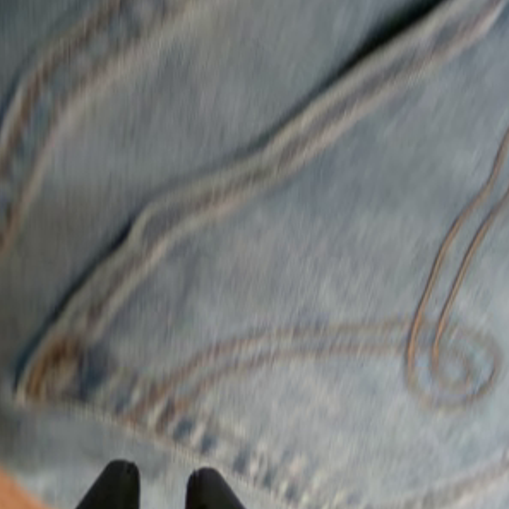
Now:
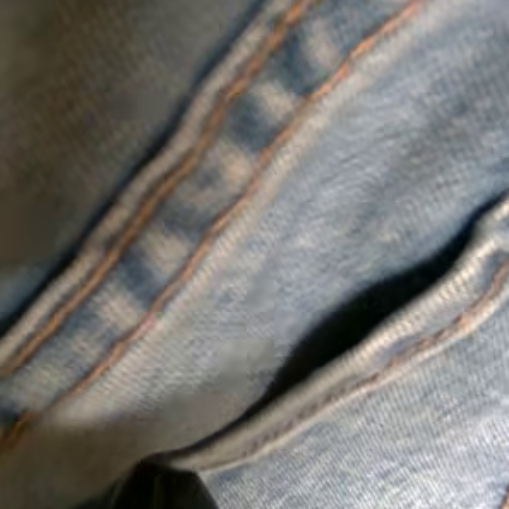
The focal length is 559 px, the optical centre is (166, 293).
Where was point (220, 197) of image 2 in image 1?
out of view
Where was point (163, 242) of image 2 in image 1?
out of view
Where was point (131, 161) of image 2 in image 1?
out of view
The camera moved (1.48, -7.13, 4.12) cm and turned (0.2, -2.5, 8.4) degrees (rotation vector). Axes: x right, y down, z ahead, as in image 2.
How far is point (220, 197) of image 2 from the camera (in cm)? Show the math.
In image 1: out of view, so can't triangulate
Depth by eye ≈ 9.7 cm
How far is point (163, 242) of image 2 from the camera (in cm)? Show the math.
In image 1: out of view, so can't triangulate
Depth by eye ≈ 9.7 cm
